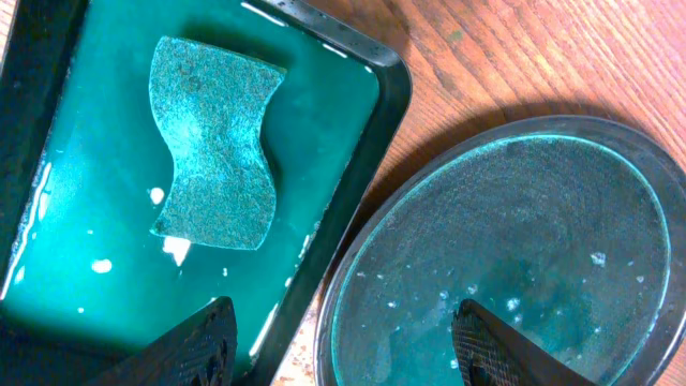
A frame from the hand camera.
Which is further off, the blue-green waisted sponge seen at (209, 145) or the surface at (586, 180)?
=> surface at (586, 180)
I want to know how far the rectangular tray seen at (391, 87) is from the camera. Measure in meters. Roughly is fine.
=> 0.22
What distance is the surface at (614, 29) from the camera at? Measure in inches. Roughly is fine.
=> 10
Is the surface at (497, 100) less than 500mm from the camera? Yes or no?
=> Yes
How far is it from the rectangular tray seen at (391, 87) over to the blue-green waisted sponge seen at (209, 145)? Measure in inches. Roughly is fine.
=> 5
